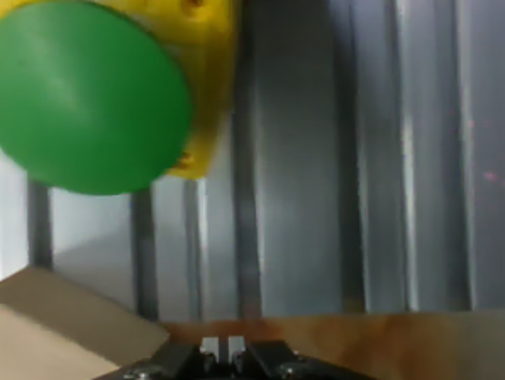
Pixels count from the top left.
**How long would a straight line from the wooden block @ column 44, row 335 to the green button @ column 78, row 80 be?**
approx. 89 millimetres

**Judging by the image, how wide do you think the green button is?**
approx. 57 millimetres

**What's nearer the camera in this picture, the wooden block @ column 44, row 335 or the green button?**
the green button

